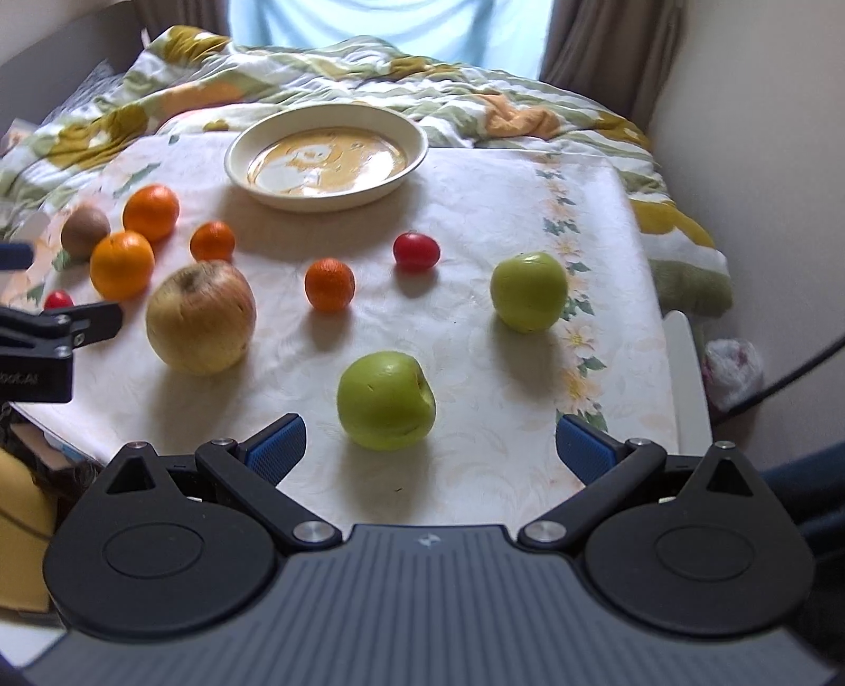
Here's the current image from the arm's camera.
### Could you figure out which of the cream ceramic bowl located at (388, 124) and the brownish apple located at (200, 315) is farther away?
The cream ceramic bowl.

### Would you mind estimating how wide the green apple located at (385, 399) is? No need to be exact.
Somewhere near 47 mm.

